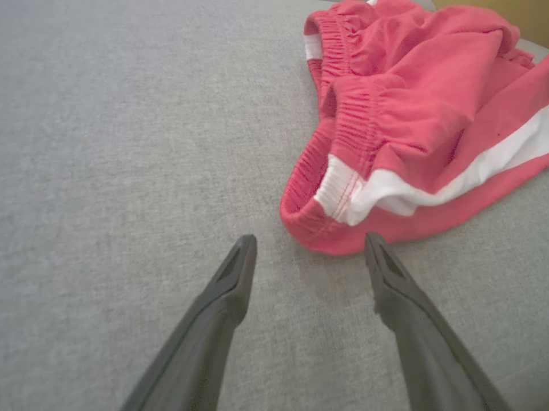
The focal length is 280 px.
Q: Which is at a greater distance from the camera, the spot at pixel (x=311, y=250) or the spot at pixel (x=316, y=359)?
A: The spot at pixel (x=311, y=250).
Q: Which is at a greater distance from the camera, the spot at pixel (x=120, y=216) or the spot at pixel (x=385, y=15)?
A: The spot at pixel (x=385, y=15).
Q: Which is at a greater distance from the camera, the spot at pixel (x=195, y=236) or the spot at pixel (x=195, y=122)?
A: The spot at pixel (x=195, y=122).
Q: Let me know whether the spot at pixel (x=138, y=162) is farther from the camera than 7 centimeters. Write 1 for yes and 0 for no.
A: 1
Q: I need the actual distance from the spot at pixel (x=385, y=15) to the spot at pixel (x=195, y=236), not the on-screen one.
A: Around 22.0 centimeters.
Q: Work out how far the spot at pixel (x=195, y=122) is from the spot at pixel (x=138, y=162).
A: Around 4.2 centimeters.
